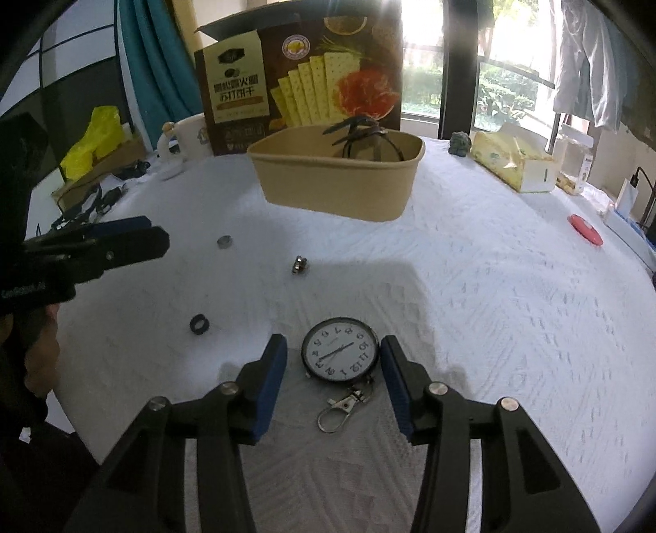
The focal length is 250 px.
- Find the real distance, not the image one, between the spot at pixel 304,386 and the spot at pixel 480,232. Report lengths in inches.
- Estimated: 7.4 inches.
- How far off is the spot at pixel 389,292 from whoever took this picture? Report lengths in inches.
- Roughly 6.1 inches.
- Distance of the spot at pixel 242,148 from the lens? Report lengths in inches.
- The depth is 14.6 inches.
- What's the distance to the spot at pixel 480,232 from the camera position? Report lengths in inches.
- It's about 7.5 inches away.
- Checking: how far is the spot at pixel 304,386 from my camera right now? Report lengths in inches.
- I'd say 4.5 inches.
- The spot at pixel 486,410 vs the spot at pixel 190,167: is the first one farther from the camera?
- nope
- Find the distance between the spot at pixel 380,403 and the camera. Report lengths in inches.
- It's roughly 4.2 inches from the lens.
- Length of the straight line joining the spot at pixel 389,292 and the spot at pixel 486,410? Report lengths in inches.
- Best guess: 3.9 inches.
